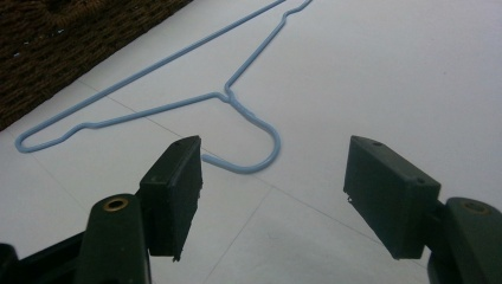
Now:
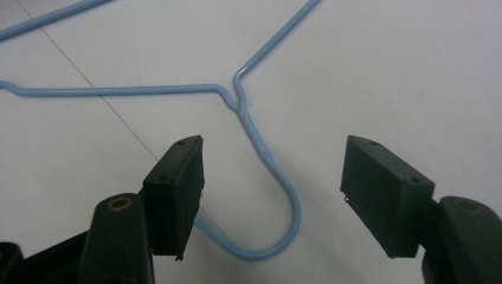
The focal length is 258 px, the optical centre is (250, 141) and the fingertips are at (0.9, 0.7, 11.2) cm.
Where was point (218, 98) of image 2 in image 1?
[216, 99]
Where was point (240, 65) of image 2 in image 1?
[228, 78]
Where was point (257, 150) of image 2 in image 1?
[246, 117]
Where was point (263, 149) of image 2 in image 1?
[250, 115]
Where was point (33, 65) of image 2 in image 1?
[102, 113]
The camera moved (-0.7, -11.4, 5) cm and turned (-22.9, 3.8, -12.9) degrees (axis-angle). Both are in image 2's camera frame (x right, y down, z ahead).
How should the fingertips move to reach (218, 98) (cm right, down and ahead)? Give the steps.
In image 1: (216, 99)
Lens distortion: small
Corrected for the turn = (216, 99) rotated by (22.9, -3.8, 12.9) degrees = (216, -32)
Shift in y = -32 - 98 = -130 px
Pixels from centre = -32 - 141 = -173 px
Depth = (focal length × move down - pixels from centre × move ahead) / shift = (258 × (-11.4) - (-173) × 5) / (-130) = (-2941.2 - (-865)) / (-130) = -2076.2 / (-130) = 16.0 cm
Right of the camera = (x - centre x) × depth / focal length = (218 - 250) × 16.0 / 258 = -2.0 cm
Down from the camera = (y - centre y) × depth / focal length = (98 - 141) × 16.0 / 258 = -2.7 cm
From the fingertips = (right, down, depth) - fingertips = (-2.0, -2.7, 16.0) - (0.9, 0.7, 11.2) = (-2.9, -3.4, 4.8) cm
If I closed now, would that point be between the fingertips? no
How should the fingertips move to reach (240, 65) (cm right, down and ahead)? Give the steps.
In image 1: (228, 78)
Lens distortion: small
Corrected for the turn = (228, 78) rotated by (22.9, -3.8, 12.9) degrees = (235, -58)
Shift in y = -58 - 65 = -123 px
Pixels from centre = -58 - 141 = -199 px
Depth = (focal length × move down - pixels from centre × move ahead) / shift = (258 × (-11.4) - (-199) × 5) / (-123) = (-2941.2 - (-995)) / (-123) = -1946.2 / (-123) = 15.8 cm
Right of the camera = (x - centre x) × depth / focal length = (240 - 250) × 15.8 / 258 = -0.6 cm
Down from the camera = (y - centre y) × depth / focal length = (65 - 141) × 15.8 / 258 = -4.7 cm
From the fingertips = (right, down, depth) - fingertips = (-0.6, -4.7, 15.8) - (0.9, 0.7, 11.2) = (-1.5, -5.4, 4.6) cm
If I closed now, would that point be between the fingertips? no
